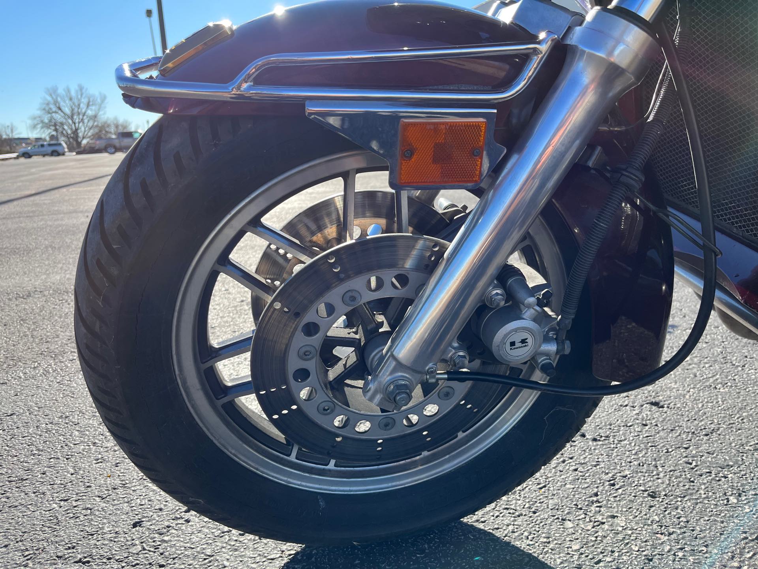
[request] how wide would u say the front brake rotor at [353, 321] is
[centimeters]
[reply] 29.0 centimeters
[request] how wide would u say the chrome fork tube is
[centimeters]
[reply] 5.4 centimeters
[request] Depth-wise, the chrome fork tube or the front brake rotor at [353, 321]: which comes first?
[reply] the chrome fork tube
[request] Estimate depth: the black cable at [621, 186]. [centimeters]
[reply] 87.3 centimeters
